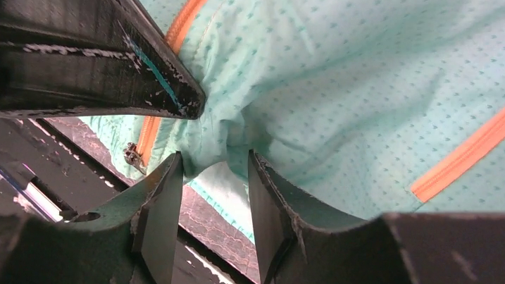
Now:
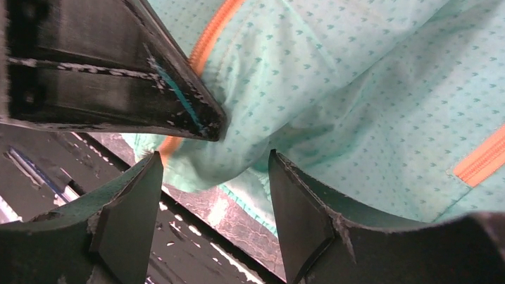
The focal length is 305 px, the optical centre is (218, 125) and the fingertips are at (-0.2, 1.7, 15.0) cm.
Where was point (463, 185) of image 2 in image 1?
[416, 201]
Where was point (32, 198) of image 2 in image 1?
out of view
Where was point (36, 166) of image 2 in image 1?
out of view
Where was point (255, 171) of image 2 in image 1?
[236, 176]
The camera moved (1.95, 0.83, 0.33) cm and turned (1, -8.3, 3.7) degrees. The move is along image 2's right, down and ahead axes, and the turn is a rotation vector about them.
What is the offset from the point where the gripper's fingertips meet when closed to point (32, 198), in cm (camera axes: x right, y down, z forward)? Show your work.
In image 1: out of view, so can't triangulate
Estimated depth ≈ 31.4 cm
Right of the camera ≈ -19.4 cm
Down from the camera ≈ 7.6 cm
From the fingertips = (right, down, depth) − fingertips = (-19.4, 7.6, 31.4) − (-0.2, 1.7, 15.0) = (-19.2, 5.9, 16.4) cm
If I closed now, would that point be between the fingertips? no
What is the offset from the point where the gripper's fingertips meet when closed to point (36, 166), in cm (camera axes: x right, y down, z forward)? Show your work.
In image 1: out of view, so can't triangulate
Estimated depth ≈ 31.7 cm
Right of the camera = (x − centre x) × depth ÷ focal length = (36 − 218) × 31.7 ÷ 305 = -18.9 cm
Down from the camera = (y − centre y) × depth ÷ focal length = (166 − 125) × 31.7 ÷ 305 = 4.3 cm
From the fingertips = (right, down, depth) − fingertips = (-18.9, 4.3, 31.7) − (-0.2, 1.7, 15.0) = (-18.7, 2.6, 16.7) cm
If I closed now, would that point be between the fingertips? no
